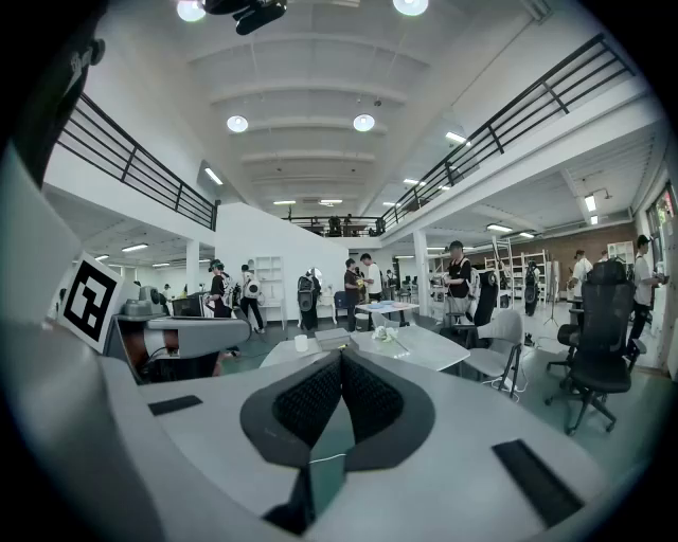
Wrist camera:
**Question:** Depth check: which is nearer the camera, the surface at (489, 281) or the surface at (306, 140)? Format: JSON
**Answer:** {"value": "surface at (489, 281)"}

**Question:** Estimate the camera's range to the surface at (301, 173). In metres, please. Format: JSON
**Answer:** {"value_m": 6.58}

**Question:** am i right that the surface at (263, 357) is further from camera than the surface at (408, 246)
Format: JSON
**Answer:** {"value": false}

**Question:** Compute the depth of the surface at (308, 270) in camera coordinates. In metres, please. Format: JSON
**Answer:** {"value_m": 4.52}

